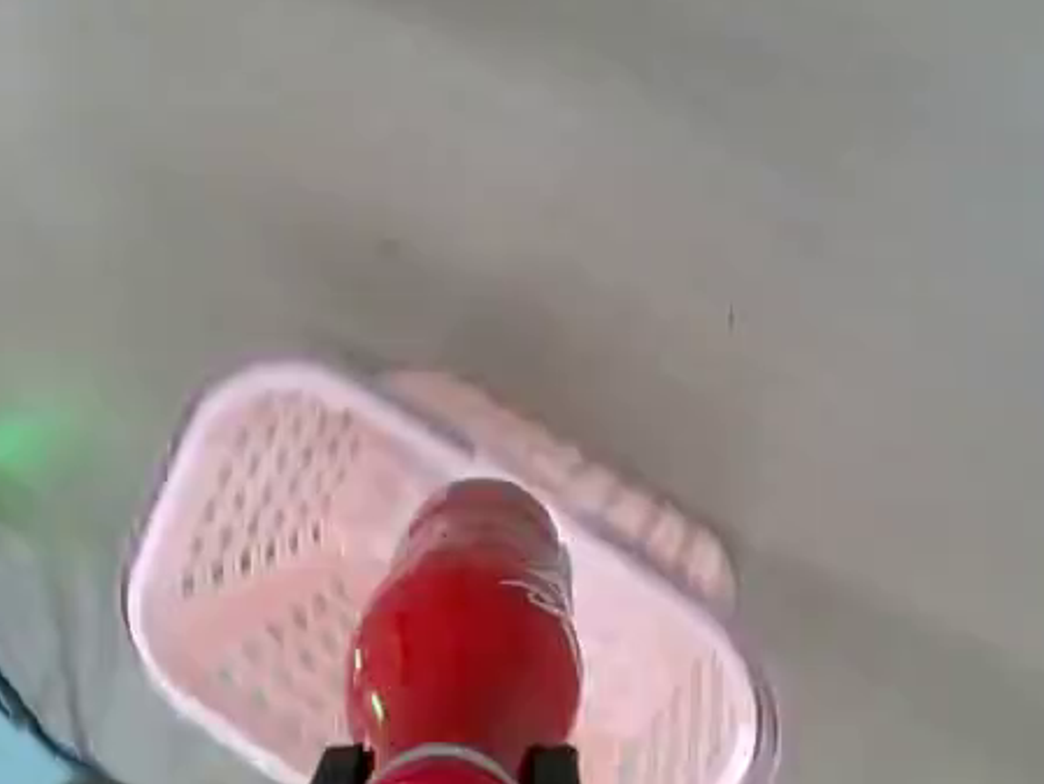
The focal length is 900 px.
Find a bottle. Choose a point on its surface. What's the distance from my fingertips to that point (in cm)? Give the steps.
Where the fingertips would meet: at (455, 782), depth: about 15.6 cm
Bottle: at (463, 661), depth: about 16.3 cm
Forward = object depth - fingertip depth = 16.3 - 15.6 = 0.7 cm
Right of the fingertips: about 0.1 cm
Down from the fingertips: about -1.9 cm
Straight-line distance = sqrt(forward^2 + right^2 + down^2) = sqrt(0.7^2 + 0.1^2 + (-1.9)^2) = 2.0 cm
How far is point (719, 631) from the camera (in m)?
0.342
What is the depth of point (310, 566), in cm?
58.3
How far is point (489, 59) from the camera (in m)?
0.485
